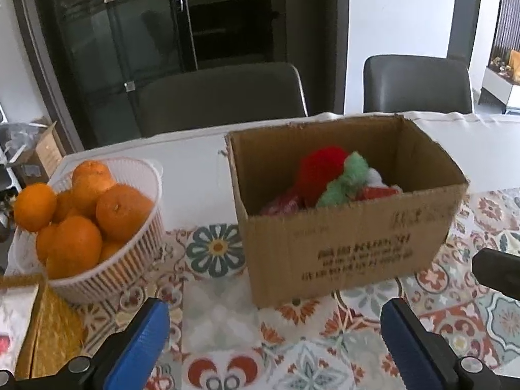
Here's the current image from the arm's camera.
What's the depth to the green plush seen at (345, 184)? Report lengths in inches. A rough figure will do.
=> Approx. 13 inches
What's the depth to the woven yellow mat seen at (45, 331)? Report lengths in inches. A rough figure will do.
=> Approx. 10 inches
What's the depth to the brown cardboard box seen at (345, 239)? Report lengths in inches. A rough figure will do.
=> Approx. 11 inches
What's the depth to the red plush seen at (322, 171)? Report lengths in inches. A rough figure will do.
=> Approx. 13 inches
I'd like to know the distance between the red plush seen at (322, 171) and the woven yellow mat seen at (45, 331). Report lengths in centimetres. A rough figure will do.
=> Approx. 36 centimetres
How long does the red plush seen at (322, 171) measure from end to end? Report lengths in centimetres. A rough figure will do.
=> Approx. 8 centimetres
